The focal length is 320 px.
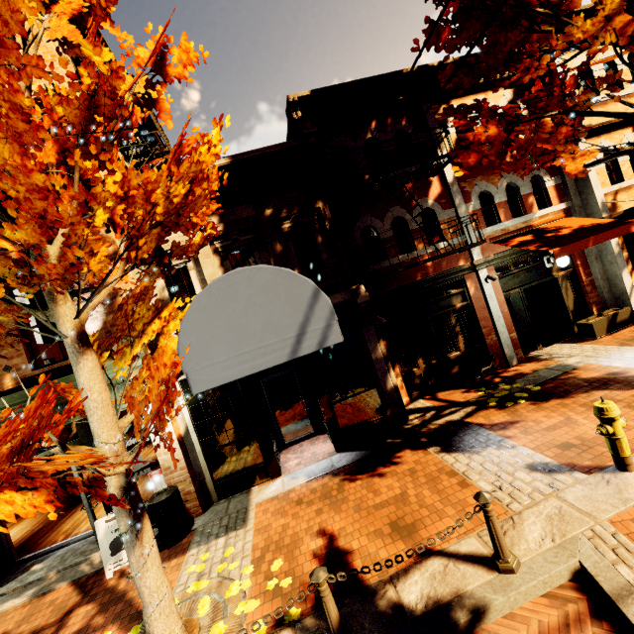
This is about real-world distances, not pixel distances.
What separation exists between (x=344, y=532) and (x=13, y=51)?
277 inches

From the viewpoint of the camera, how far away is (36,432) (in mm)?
2375

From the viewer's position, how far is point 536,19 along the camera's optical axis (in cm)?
629

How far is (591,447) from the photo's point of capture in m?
5.07

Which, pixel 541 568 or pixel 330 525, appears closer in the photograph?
pixel 541 568

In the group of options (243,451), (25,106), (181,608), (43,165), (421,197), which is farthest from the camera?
(421,197)

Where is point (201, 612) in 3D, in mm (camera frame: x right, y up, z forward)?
(-1586, -4063, 4355)

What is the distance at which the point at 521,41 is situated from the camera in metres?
6.41

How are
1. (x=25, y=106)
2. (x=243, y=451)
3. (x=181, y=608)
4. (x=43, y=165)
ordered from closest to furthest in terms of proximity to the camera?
(x=25, y=106), (x=43, y=165), (x=181, y=608), (x=243, y=451)

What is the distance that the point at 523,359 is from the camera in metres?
9.95

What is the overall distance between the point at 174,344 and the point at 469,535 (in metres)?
4.62

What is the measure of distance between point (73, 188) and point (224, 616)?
5.63m

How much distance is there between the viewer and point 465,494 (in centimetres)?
495

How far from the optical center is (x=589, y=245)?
817 centimetres

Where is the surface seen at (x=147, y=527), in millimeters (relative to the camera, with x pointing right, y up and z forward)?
(-2133, -2643, 3980)

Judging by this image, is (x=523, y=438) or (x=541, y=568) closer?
(x=541, y=568)

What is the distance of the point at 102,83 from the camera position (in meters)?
3.13

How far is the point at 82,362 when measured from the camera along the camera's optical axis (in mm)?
3791

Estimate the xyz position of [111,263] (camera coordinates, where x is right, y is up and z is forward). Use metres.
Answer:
(-4.38, 1.15, 6.75)

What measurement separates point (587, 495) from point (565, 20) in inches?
288

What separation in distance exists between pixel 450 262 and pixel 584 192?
5.05m

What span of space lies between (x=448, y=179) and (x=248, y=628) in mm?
11005

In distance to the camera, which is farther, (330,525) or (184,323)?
(330,525)
